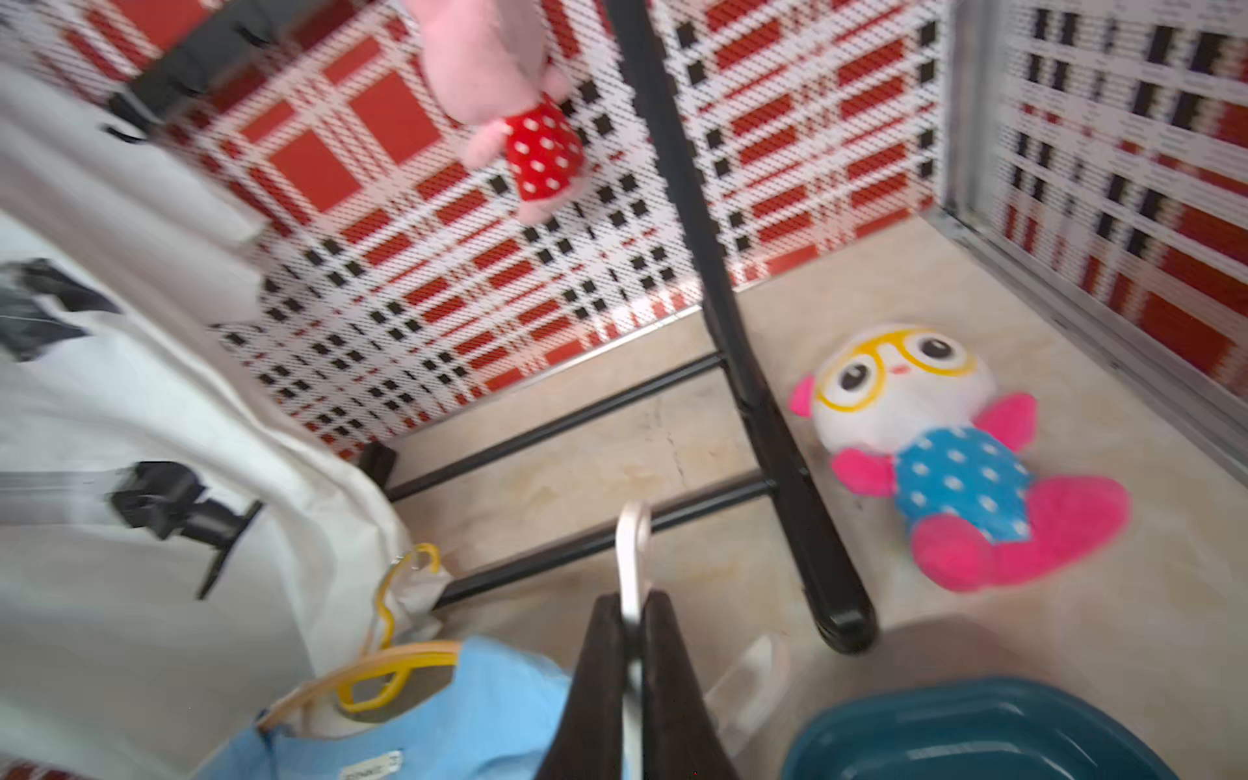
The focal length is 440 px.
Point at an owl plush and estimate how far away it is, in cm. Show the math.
Pixel: (916, 431)
Opposite edges: (902, 514), (1022, 394)
Apparent size = sqrt((1022 - 902)^2 + (514 - 394)^2) = 170 px
Actual size: about 11.1 cm
Distance = focal length * actual size / apparent size = 440 * 11.1 / 170 = 28.7 cm
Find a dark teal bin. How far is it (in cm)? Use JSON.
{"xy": [1011, 729], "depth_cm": 23.1}
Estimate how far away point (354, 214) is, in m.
0.530
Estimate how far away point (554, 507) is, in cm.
49.4
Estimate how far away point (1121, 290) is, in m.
0.394
